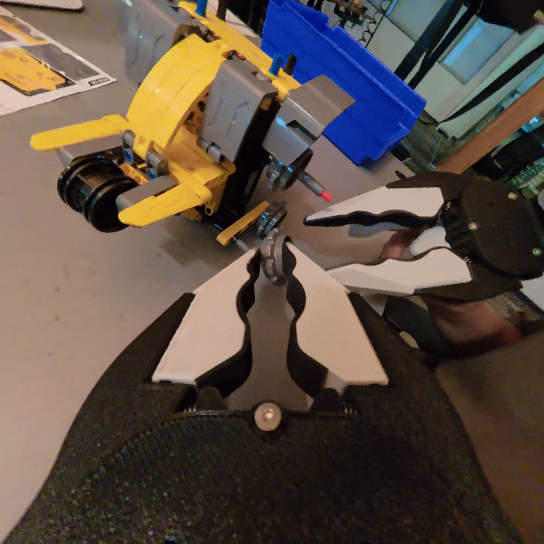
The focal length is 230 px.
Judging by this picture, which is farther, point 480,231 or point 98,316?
point 480,231

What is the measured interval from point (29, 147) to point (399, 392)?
0.273 metres

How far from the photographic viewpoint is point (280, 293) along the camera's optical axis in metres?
0.203

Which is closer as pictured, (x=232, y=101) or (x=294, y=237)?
(x=232, y=101)

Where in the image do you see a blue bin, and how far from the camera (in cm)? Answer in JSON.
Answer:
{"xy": [338, 73], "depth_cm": 35.2}

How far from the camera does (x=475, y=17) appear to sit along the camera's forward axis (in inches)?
162.94

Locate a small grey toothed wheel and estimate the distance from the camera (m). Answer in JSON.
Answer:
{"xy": [275, 262], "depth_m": 0.142}

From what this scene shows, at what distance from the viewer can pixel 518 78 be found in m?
3.502

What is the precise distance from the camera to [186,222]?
0.198 metres

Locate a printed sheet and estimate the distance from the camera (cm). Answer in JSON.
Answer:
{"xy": [44, 67], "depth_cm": 21.5}

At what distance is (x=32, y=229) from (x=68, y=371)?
0.095 metres

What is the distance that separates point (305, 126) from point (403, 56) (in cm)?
650.2

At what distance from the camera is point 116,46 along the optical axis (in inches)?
11.10

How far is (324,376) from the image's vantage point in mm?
65

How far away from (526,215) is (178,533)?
24.7cm

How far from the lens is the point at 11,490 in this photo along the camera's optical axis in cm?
9.4

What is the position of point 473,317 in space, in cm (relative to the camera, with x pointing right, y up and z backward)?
(20.6, -4.7, -23.4)

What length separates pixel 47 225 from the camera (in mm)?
150

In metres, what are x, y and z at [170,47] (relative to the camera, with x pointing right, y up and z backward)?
(-0.047, 0.103, -0.104)

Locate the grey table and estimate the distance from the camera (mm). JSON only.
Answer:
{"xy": [73, 279], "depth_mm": 141}

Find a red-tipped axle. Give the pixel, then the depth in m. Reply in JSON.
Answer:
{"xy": [316, 188], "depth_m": 0.147}

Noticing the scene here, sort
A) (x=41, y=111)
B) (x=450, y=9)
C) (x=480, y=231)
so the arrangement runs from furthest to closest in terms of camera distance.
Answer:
1. (x=450, y=9)
2. (x=41, y=111)
3. (x=480, y=231)
